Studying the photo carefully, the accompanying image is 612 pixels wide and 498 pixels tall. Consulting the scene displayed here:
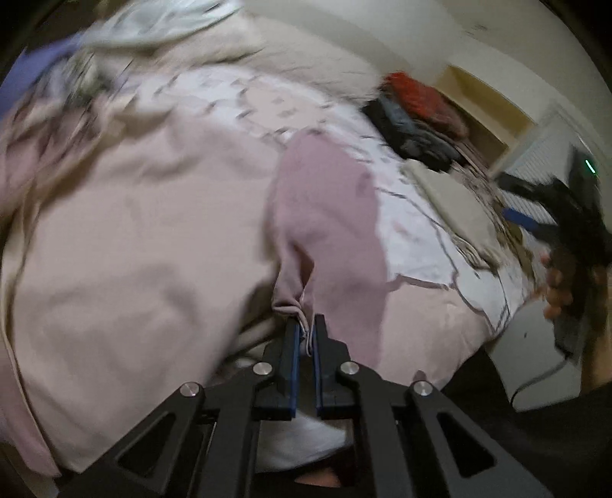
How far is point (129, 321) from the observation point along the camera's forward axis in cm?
10.5

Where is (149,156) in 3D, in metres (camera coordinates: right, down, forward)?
(-0.154, -0.105, 0.180)

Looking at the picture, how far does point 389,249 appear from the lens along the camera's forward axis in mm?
282

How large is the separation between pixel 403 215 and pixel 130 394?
16.18 inches

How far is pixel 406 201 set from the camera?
416 mm

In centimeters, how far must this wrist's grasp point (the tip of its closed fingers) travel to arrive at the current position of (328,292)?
6.0

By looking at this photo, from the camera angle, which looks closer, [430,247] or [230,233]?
[230,233]

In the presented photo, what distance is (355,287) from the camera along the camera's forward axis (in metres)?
0.204

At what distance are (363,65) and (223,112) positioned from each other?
0.832m

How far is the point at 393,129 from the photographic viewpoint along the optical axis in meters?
0.599

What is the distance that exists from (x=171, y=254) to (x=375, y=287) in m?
0.179

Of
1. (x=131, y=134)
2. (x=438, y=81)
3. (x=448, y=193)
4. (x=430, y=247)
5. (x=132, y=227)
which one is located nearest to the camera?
(x=132, y=227)

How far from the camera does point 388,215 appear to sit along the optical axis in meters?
0.337

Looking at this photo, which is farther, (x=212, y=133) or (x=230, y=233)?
(x=212, y=133)

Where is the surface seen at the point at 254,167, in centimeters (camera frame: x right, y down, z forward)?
(-5.3, -10.2, 23.6)

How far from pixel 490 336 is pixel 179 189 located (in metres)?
0.498

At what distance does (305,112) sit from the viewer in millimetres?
483

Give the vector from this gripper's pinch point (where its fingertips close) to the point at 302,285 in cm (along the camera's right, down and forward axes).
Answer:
(0.0, -2.0, 1.6)

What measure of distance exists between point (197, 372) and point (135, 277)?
7.4 centimetres

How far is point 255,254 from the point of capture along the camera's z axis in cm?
17.8

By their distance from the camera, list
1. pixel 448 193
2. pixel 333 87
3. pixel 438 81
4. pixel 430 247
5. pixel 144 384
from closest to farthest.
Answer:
pixel 144 384 < pixel 430 247 < pixel 448 193 < pixel 333 87 < pixel 438 81

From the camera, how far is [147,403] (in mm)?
86

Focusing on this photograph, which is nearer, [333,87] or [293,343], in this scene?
[293,343]

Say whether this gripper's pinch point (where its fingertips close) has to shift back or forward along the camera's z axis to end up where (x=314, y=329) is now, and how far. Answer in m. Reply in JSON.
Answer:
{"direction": "back", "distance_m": 0.023}

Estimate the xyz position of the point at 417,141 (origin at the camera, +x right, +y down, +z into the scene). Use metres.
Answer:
(0.335, -0.351, 0.563)

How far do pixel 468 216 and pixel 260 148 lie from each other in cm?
49.1

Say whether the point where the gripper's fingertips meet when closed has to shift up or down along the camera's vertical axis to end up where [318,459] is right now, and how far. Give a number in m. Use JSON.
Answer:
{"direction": "down", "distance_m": 0.114}
